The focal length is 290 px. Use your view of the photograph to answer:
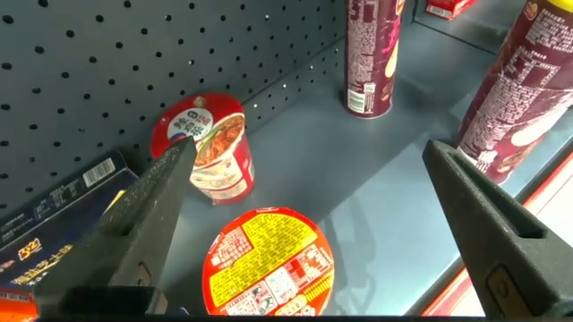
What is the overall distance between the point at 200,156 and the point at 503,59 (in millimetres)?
258

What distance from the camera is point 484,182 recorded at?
0.094 meters

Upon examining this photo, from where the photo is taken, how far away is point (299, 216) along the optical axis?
0.730 ft

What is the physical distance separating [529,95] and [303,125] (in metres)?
0.253

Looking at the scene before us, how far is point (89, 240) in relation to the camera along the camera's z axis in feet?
0.240

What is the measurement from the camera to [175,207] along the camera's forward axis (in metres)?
0.101

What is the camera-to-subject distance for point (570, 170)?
0.320 metres

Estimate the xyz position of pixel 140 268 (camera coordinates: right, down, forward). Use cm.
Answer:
(-3.8, 2.7, 7.6)

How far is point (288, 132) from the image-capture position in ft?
1.338

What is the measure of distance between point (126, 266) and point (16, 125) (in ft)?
0.836

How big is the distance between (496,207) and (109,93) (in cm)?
30.2

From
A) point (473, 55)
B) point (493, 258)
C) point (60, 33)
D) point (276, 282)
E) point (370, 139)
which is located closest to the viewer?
point (493, 258)

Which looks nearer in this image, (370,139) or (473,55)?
(370,139)

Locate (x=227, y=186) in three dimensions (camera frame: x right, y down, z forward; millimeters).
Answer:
(-64, 22, 323)

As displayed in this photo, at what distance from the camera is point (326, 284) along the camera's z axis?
0.633 feet

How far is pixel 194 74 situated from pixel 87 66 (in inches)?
3.90

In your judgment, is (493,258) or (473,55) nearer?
(493,258)

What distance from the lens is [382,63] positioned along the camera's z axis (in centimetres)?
32.8

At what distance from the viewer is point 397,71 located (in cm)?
44.5

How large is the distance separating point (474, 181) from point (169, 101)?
0.297 metres

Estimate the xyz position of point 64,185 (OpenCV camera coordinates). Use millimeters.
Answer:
(-215, 19, 282)

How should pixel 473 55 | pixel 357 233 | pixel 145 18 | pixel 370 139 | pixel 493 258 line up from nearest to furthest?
1. pixel 493 258
2. pixel 145 18
3. pixel 357 233
4. pixel 370 139
5. pixel 473 55

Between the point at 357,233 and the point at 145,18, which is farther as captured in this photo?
the point at 357,233
